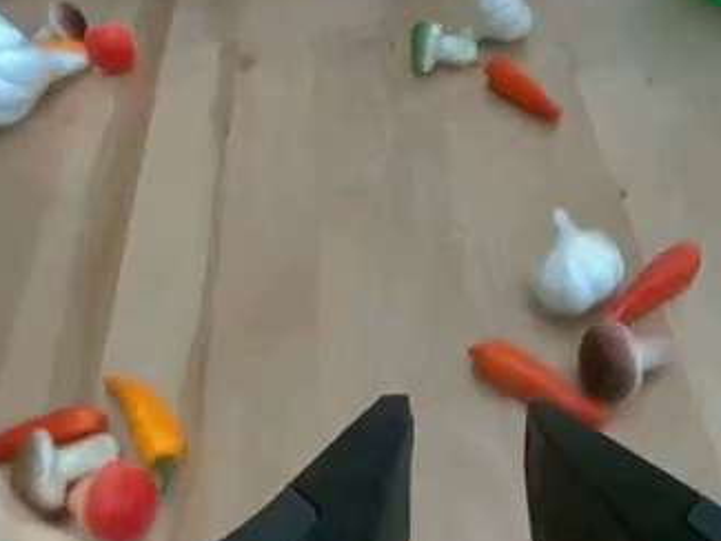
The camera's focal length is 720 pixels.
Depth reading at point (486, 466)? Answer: 25.2 cm
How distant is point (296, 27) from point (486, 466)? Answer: 31.1 cm
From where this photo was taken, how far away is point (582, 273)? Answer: 27.1 cm
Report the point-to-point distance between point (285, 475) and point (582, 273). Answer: 13.5 cm
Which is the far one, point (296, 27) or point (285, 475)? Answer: point (296, 27)
